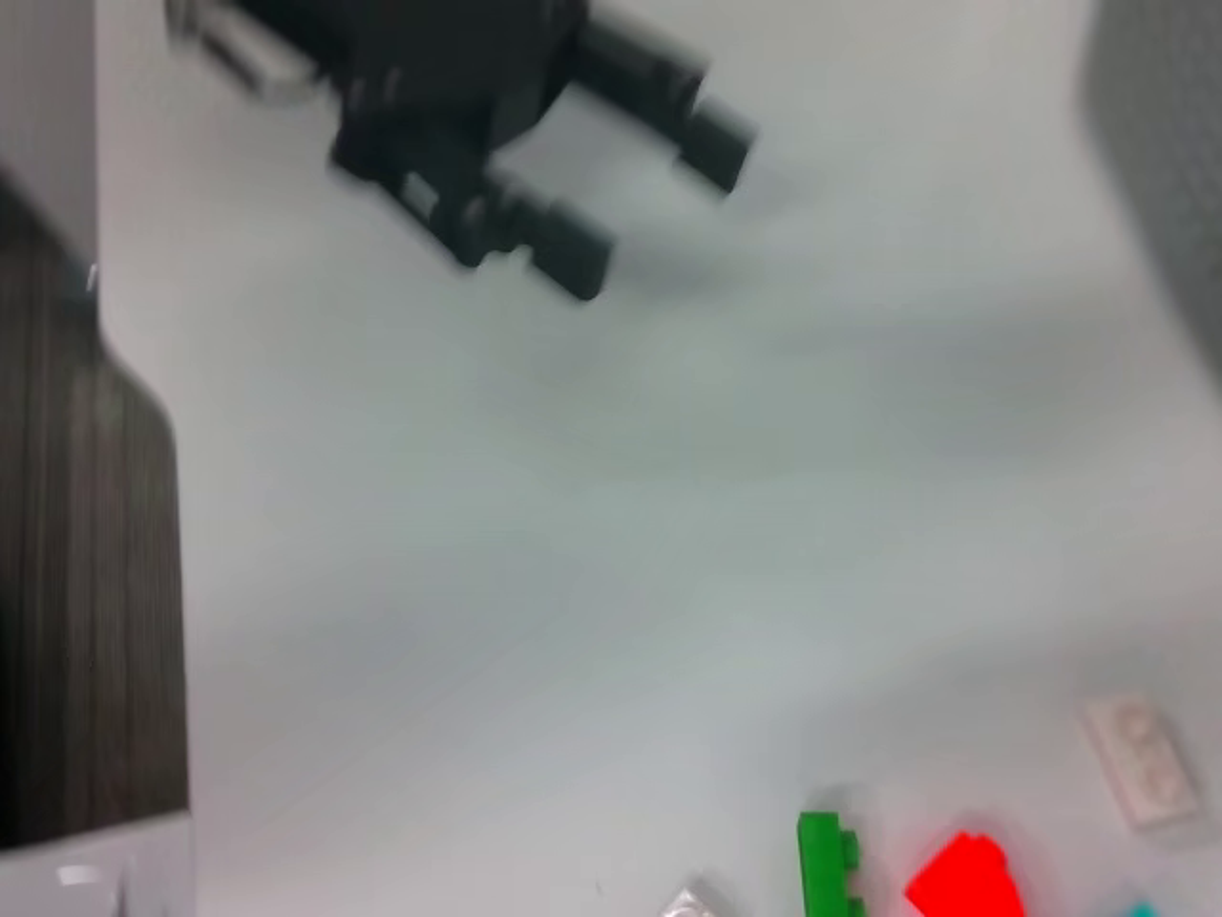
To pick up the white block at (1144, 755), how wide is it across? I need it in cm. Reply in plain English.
The span of the white block at (1144, 755) from edge to edge is 2.0 cm.
